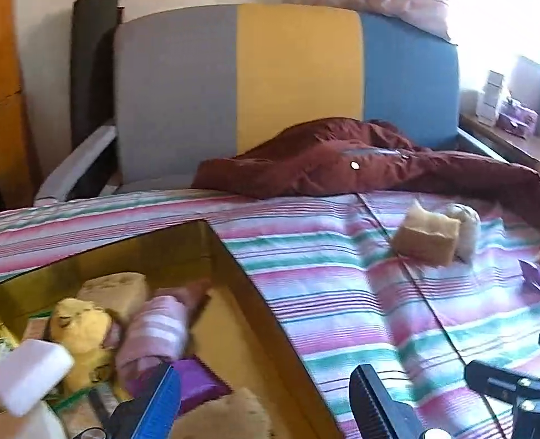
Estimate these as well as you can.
How far back from the lens is the surface at (530, 115)? Tell me briefly. 45.9 inches.
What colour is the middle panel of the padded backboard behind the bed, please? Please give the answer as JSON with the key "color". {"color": "yellow"}
Tell me the distance from the viewpoint to the white block located at (31, 379). Answer in a sentence. It's about 5.9 inches away.
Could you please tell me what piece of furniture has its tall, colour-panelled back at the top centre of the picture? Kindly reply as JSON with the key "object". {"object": "bed"}
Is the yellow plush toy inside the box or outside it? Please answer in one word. Inside
Which sits in front relative to the camera, the yellow plush located at (81, 328) or the surface at (528, 252)? Answer in a sentence. The yellow plush located at (81, 328) sits closer.
